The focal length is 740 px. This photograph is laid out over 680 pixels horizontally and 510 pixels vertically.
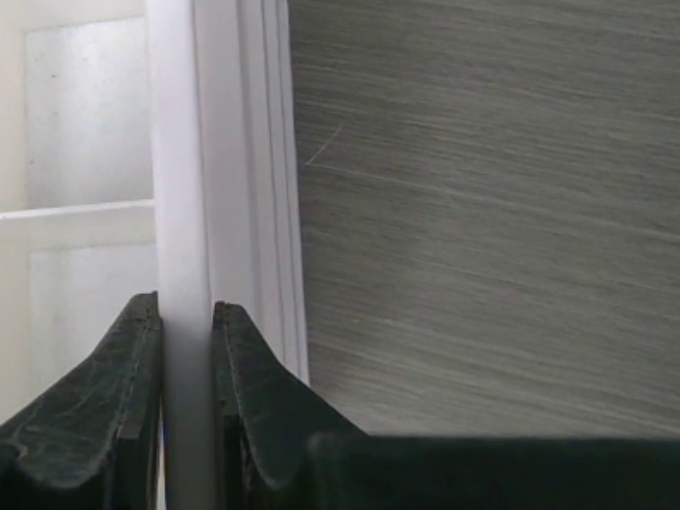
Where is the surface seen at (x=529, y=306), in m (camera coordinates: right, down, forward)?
(0.089, 0.025, 0.381)

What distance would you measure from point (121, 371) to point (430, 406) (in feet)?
0.964

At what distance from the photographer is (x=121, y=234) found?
194mm

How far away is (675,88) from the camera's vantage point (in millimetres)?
387

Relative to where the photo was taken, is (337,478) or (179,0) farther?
(179,0)

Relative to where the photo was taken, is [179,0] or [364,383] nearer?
[179,0]

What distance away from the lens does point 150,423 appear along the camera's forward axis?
0.335 ft

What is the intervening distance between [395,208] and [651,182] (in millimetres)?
119

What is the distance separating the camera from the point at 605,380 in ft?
1.238

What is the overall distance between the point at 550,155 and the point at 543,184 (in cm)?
1.5

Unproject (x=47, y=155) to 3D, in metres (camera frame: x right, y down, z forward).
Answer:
(-0.089, -0.030, 0.215)

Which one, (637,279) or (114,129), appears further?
(637,279)

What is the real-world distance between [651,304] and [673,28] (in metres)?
0.135

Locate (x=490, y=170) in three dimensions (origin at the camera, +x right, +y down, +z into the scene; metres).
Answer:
(0.072, -0.042, 0.387)

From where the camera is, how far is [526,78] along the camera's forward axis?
390 millimetres

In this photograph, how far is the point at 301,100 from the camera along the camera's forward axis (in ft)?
1.292

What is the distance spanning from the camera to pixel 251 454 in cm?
7.4

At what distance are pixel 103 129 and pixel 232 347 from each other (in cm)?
12.6

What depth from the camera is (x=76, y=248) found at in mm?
204

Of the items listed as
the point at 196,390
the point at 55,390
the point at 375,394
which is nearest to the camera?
the point at 55,390

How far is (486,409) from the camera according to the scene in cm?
37.8

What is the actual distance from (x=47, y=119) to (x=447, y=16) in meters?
0.243

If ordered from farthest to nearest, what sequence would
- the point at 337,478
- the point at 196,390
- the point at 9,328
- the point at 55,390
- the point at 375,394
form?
the point at 375,394, the point at 9,328, the point at 196,390, the point at 55,390, the point at 337,478
